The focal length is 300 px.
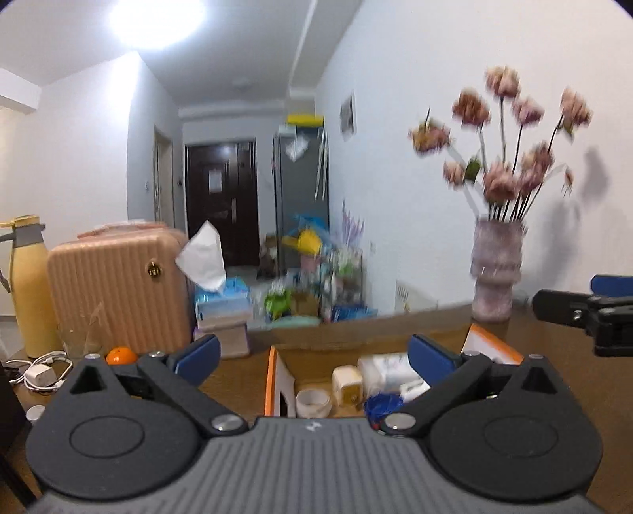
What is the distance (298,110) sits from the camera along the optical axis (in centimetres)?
339.8

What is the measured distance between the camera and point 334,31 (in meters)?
1.97

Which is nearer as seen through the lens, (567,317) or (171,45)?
(567,317)

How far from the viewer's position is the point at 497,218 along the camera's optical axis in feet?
1.86

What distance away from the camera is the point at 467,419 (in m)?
0.06

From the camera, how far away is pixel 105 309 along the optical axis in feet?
1.42

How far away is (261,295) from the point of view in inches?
105.67

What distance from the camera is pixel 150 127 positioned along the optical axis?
2702 mm

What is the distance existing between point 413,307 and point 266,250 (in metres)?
3.17

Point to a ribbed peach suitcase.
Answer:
[118,292]

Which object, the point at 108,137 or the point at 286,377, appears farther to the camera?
the point at 108,137

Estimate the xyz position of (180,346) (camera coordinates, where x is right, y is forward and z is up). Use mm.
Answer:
(-245, 481, -149)

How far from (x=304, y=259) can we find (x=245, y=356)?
7.645ft

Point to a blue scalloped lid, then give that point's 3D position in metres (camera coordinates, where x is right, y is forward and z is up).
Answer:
(383, 404), at (0.088, 0.343, -0.180)

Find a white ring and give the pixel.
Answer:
[312, 399]

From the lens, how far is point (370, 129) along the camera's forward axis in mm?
1805

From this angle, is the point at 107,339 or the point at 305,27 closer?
the point at 107,339

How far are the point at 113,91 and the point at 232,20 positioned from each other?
1.31m

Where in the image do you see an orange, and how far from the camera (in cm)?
[120,354], 39.7 cm

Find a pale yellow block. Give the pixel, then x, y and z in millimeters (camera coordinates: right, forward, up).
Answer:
(347, 384), at (41, 361, -157)

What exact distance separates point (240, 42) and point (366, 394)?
10.333ft

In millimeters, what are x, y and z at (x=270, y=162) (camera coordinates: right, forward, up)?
(-733, 4513, 1626)

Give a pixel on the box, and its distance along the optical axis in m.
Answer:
(273, 379), 0.330 m
